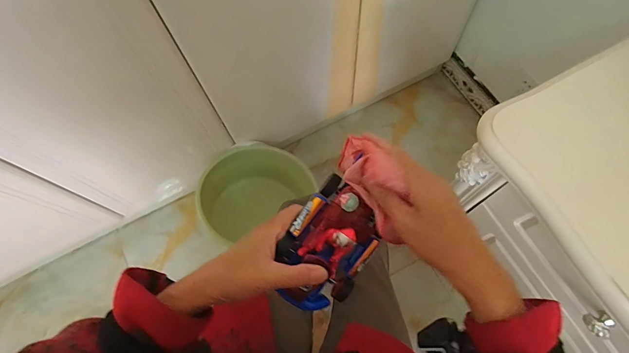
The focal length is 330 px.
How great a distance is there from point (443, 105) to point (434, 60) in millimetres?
178

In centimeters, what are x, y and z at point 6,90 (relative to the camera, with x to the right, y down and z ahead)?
(-57.5, -16.1, 61.8)

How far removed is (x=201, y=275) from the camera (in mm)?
292

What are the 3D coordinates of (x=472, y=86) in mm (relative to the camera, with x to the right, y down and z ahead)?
(506, -288, 1060)

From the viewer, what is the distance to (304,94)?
0.882 meters

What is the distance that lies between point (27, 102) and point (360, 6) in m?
0.710

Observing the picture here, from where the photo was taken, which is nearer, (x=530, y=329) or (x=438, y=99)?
(x=530, y=329)

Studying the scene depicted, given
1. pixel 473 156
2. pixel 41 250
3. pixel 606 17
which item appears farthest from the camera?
pixel 41 250

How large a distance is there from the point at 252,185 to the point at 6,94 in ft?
1.836

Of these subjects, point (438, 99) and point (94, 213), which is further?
point (438, 99)

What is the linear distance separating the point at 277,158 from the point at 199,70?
34.3cm

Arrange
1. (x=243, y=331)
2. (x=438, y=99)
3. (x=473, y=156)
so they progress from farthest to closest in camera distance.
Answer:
(x=438, y=99) → (x=473, y=156) → (x=243, y=331)

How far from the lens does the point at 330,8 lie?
27.12 inches

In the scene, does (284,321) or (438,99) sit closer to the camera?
(284,321)

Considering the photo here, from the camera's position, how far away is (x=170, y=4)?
1.796 ft

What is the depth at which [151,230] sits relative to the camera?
1.041m

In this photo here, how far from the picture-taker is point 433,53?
1.010 m

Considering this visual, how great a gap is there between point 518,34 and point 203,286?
1002 millimetres

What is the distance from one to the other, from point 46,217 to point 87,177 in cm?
15.5

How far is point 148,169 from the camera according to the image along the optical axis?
950 millimetres

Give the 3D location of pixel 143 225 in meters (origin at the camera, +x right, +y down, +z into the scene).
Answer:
(-0.535, 0.155, 1.037)

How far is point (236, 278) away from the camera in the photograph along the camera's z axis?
0.282m

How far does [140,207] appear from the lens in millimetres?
1012
